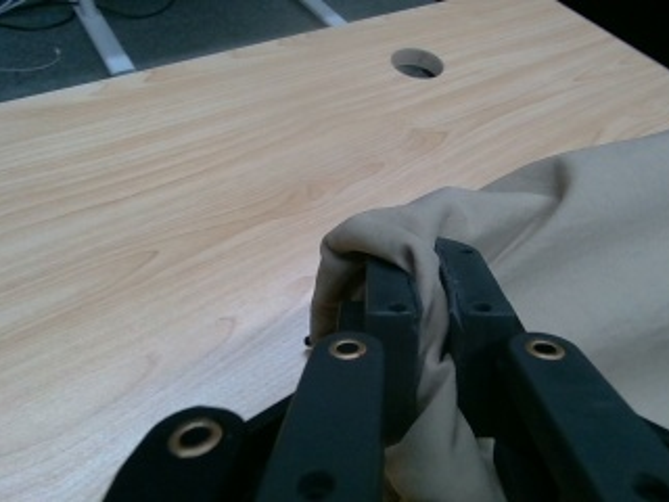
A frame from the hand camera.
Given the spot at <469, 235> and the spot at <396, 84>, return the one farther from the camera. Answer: the spot at <396, 84>
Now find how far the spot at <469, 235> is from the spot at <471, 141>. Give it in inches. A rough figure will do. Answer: 10 in
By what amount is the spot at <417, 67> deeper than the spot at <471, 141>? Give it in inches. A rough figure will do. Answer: 2 in
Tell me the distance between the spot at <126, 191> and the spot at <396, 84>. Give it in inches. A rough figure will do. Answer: 9 in
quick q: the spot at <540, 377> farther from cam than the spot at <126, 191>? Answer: no
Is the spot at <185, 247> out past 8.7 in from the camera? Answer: yes
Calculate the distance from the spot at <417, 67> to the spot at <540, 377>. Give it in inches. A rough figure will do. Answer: 16 in
